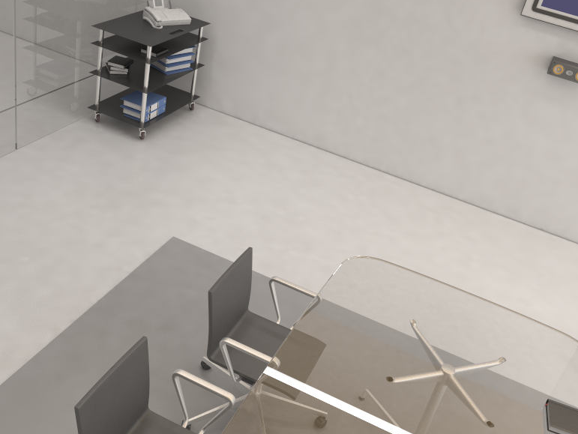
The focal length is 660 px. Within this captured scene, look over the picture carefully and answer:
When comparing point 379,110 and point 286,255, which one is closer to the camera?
point 286,255

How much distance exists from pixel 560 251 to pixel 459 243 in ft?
3.01

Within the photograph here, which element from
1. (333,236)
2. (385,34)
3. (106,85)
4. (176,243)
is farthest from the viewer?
(106,85)

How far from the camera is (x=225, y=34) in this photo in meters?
6.10

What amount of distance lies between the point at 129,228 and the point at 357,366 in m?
2.29

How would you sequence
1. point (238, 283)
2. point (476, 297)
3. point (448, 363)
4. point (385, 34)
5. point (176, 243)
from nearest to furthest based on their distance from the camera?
point (448, 363), point (238, 283), point (476, 297), point (176, 243), point (385, 34)

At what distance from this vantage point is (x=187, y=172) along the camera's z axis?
17.6 ft

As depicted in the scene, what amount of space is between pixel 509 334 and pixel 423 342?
0.48 m

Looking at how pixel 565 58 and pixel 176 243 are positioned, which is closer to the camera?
pixel 176 243

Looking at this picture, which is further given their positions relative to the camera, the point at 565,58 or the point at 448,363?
the point at 565,58

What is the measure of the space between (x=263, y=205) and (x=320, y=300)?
211 cm

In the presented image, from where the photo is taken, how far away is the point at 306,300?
169 inches

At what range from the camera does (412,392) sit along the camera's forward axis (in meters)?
2.76

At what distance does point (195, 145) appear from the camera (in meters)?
5.78

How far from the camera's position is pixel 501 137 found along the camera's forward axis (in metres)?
5.53

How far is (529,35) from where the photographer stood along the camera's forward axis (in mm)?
5110

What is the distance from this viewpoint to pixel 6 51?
4.62 metres

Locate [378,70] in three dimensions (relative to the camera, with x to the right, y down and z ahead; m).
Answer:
(0.77, -1.26, 5.69)

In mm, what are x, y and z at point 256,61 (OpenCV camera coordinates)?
(-304, -1438, 6091)

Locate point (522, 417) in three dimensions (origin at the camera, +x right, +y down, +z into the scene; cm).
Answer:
(96, 82, 277)

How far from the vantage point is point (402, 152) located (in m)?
5.93

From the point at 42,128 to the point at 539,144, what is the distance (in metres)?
4.03

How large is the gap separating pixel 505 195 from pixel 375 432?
145 inches
